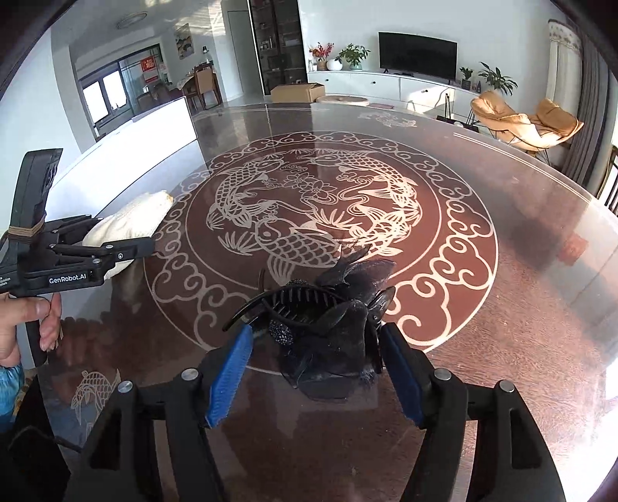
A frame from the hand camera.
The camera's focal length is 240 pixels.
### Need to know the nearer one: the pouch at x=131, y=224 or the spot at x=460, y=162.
The pouch at x=131, y=224 is closest.

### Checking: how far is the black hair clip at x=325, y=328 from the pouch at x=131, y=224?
Roughly 7.2 inches.

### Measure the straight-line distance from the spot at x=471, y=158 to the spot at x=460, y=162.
Just about 1.3 inches.

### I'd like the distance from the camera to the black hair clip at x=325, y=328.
Its depth is about 4.2 inches.

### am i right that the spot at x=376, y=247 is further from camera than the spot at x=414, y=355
yes

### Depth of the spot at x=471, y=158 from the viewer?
It's 9.8 inches away.

